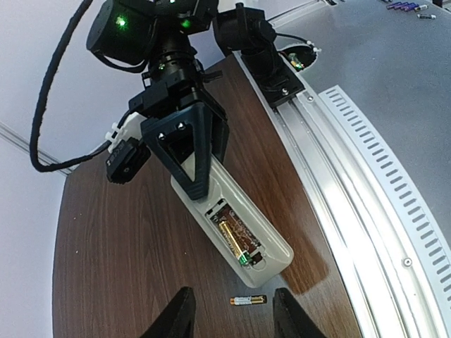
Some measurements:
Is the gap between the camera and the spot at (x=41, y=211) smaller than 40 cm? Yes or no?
No

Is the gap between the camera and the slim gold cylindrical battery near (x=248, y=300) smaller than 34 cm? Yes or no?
Yes

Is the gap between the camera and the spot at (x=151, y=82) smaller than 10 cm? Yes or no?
No

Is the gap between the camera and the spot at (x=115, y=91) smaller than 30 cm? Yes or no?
No

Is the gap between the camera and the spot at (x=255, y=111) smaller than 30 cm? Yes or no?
No

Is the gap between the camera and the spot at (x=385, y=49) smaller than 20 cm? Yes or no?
No

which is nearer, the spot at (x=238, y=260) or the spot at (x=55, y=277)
The spot at (x=238, y=260)

